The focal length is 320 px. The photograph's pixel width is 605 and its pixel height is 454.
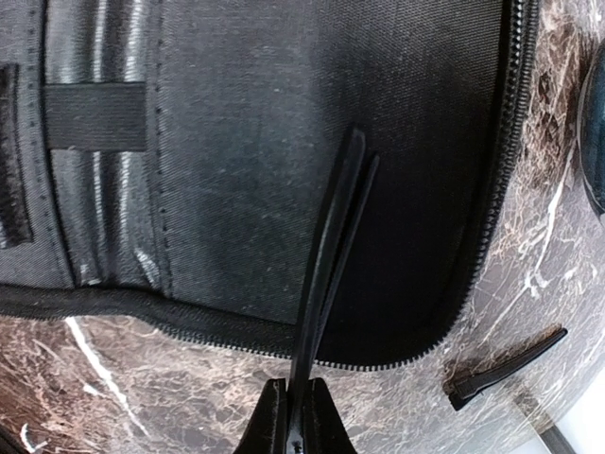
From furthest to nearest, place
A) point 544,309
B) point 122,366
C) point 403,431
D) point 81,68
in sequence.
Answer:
point 403,431
point 544,309
point 122,366
point 81,68

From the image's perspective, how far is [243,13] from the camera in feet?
0.203

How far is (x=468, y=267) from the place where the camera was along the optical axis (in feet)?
0.312

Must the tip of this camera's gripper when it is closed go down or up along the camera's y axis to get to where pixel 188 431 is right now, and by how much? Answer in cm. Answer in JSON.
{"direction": "down", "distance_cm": 5.8}

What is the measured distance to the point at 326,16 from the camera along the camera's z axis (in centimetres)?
6.5

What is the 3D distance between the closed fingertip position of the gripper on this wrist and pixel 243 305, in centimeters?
3.2

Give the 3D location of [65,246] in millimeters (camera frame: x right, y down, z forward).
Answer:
(-70, 6, 82)

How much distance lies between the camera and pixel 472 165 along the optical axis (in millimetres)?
88

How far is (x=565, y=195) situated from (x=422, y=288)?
0.102 meters

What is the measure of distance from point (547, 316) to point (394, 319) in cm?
15.4

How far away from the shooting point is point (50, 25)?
0.179 ft

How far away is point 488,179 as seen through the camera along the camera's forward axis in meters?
0.088

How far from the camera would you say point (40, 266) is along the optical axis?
82mm

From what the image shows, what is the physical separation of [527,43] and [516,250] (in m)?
0.094

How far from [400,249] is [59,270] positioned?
10.8cm

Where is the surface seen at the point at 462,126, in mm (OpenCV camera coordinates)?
(50, -30, 84)

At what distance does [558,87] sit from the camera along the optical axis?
9.5cm

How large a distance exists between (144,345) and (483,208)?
0.131 metres

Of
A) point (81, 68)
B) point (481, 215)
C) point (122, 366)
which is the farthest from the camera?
point (122, 366)

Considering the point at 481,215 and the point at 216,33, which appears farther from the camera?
the point at 481,215

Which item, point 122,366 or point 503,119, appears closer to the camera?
point 503,119

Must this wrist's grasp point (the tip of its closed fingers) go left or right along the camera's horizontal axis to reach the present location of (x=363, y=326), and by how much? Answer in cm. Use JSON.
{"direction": "right", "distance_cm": 2.3}

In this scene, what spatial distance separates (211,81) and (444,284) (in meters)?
0.093

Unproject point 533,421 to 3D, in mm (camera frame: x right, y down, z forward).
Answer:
(323, 260, 298)

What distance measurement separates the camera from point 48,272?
0.275 ft

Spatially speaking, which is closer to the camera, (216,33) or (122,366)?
(216,33)

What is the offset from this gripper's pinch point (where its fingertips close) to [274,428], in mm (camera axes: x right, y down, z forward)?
(-5, -4, -26)
